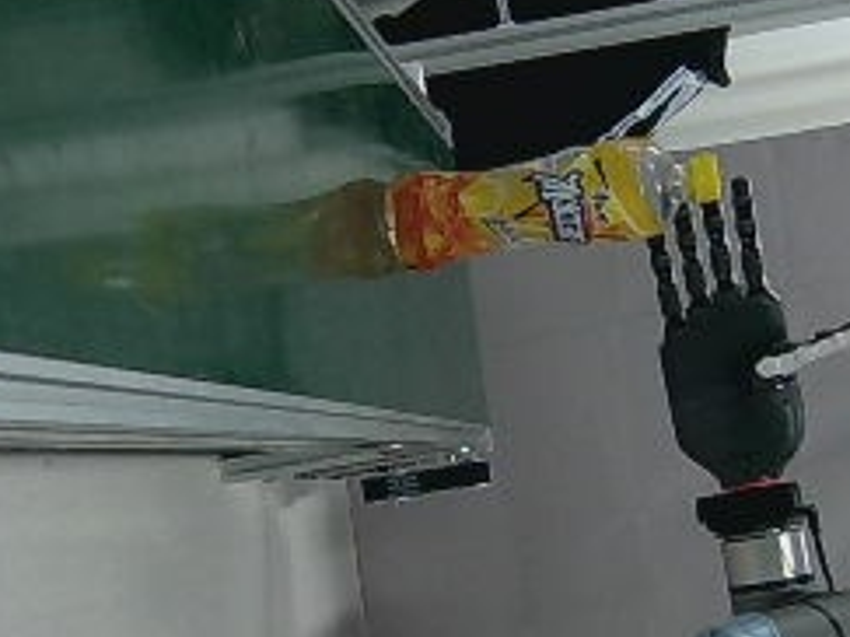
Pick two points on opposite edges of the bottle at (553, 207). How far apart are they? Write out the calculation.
Physical size ≈ 6.3 cm
Endpoints: (546, 158), (559, 244)
Size in the image = √((559 - 546)² + (244 - 158)²) = 87 px
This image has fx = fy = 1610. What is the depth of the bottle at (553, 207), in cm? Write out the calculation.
Distance = focal length · physical size / size in the image = 1610 · 6.3 / 87 = 116.6 cm
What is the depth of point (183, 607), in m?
1.149
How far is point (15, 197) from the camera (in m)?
0.452
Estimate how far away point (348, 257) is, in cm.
92.4
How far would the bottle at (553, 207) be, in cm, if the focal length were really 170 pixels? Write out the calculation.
Distance = focal length · physical size / size in the image = 170 · 6.3 / 87 = 12.3 cm
